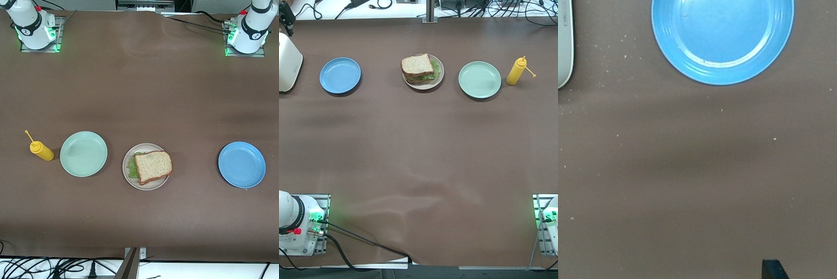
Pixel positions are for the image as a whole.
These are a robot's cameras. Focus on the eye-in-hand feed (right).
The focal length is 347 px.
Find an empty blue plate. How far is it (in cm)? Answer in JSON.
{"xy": [723, 9], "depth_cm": 49.5}
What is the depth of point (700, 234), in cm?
62.4
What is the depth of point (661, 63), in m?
0.529
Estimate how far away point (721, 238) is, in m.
0.626
